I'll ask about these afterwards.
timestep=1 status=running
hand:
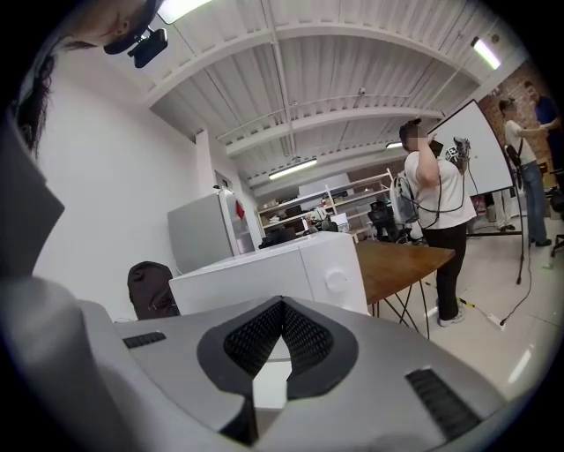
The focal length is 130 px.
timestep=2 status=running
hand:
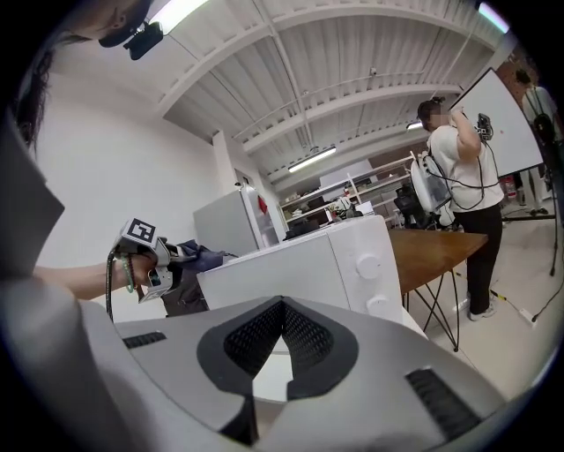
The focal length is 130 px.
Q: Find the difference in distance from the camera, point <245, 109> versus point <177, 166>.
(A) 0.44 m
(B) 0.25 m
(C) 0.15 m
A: A
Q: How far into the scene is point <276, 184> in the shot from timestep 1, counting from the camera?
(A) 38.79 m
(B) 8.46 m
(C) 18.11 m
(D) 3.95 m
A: D
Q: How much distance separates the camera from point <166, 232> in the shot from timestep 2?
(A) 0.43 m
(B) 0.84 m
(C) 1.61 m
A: B
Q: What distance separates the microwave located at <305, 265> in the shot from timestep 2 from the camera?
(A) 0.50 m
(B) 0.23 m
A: B
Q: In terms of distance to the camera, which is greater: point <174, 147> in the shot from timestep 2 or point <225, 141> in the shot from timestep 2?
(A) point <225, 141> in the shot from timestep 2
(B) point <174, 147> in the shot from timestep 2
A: A
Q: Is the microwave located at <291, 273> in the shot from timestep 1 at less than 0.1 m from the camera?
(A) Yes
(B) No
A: B
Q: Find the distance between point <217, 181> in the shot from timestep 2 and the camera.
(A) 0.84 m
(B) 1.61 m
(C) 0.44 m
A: B
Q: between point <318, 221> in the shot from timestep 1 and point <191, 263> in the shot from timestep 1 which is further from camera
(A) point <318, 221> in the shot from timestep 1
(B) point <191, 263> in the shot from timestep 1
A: A
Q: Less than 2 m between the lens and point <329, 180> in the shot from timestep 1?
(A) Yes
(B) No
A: B
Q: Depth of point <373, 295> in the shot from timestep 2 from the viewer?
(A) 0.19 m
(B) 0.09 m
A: A
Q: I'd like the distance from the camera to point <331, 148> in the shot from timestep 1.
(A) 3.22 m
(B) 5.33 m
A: A
